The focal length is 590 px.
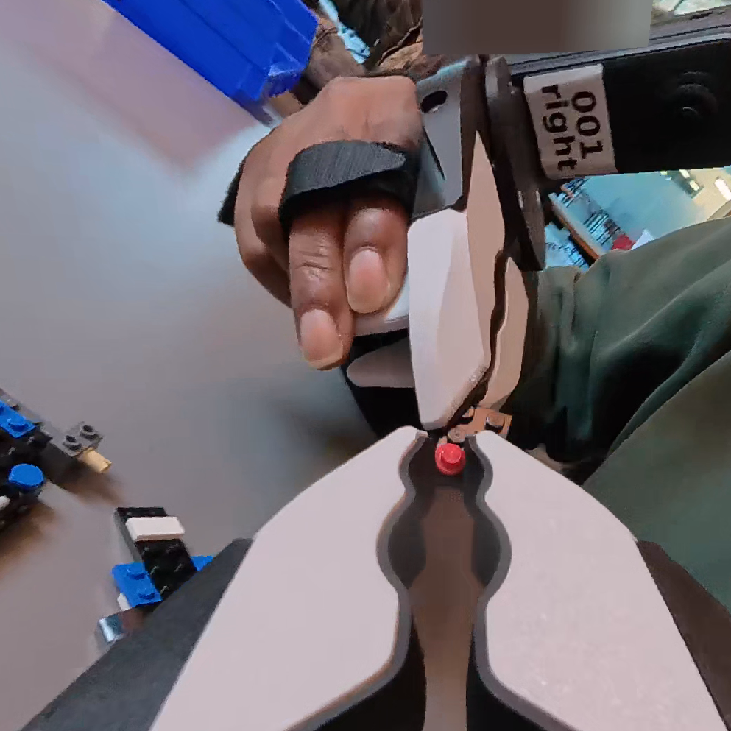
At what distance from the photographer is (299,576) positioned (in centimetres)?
8.4

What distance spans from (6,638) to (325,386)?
219 millimetres

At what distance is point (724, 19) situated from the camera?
193mm

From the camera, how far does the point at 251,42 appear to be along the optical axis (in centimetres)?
63.1

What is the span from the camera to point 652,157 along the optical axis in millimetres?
223

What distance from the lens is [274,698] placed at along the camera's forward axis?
64 millimetres

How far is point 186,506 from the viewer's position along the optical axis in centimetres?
22.4

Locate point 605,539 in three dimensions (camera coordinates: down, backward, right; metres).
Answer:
(0.028, -0.086, 0.038)

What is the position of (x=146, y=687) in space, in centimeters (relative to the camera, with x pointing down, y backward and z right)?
(3.8, -6.8, -2.5)

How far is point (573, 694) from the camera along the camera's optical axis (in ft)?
0.198

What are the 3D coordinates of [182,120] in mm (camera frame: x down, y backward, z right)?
(-176, -527, -132)

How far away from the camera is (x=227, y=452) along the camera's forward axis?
0.261 meters

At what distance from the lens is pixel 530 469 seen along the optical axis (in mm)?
106
